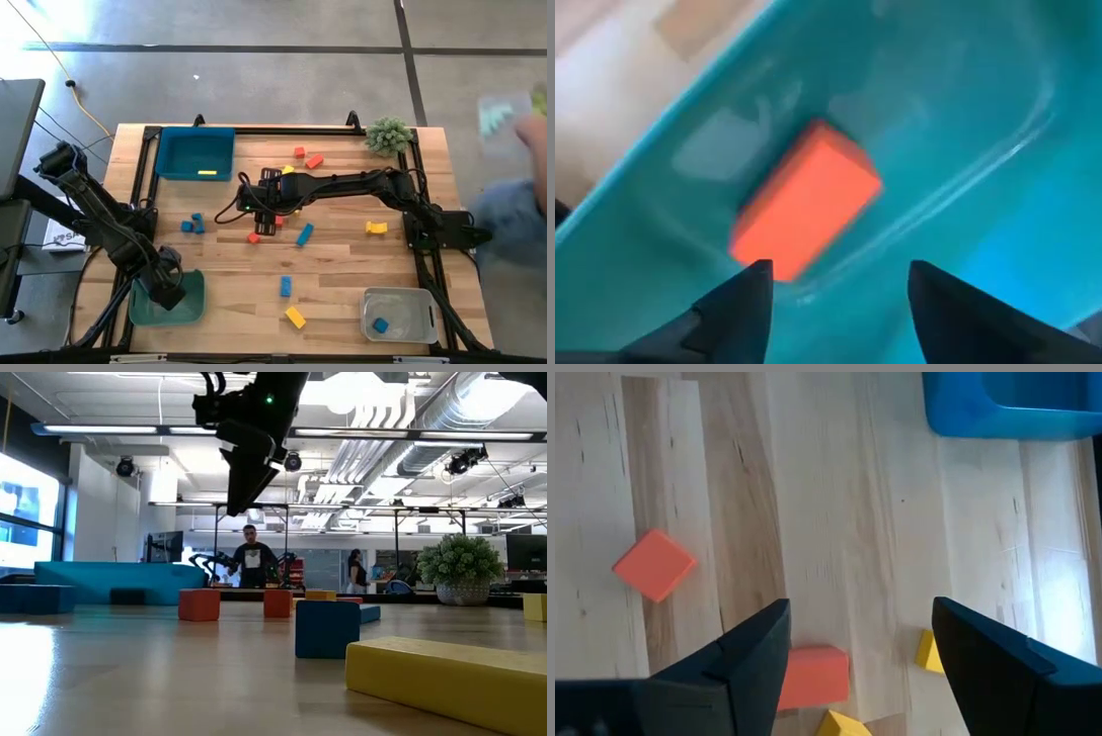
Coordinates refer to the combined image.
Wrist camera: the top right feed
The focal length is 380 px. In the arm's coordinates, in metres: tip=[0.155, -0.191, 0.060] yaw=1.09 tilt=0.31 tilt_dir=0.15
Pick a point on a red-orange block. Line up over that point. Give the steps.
Red-orange block: at (805, 201)
Where the gripper would land: (820, 206)
Error right in the image ≈ -0.006 m
Error up in the image ≈ 0.003 m
Image right, in the arm's axes = (cos(yaw), sin(yaw)) = (cos(1.09), sin(1.09)) = (0.462, 0.887)
Image up, in the arm's axes = (-sin(yaw), cos(yaw)) = (-0.887, 0.462)
Move = error right × image right + error up × image up = -0.006 × (0.462, 0.887) + 0.003 × (-0.887, 0.462) = (-0.005, -0.004) m
Goal = tip + move = (0.155, -0.191) + (-0.005, -0.004) = (0.150, -0.195) m
Distance to move = √((-0.005)² + (-0.004)²) = 0.006 m
Lined up before the move (within 0.02 m)? 0.006 < 0.02, so yes
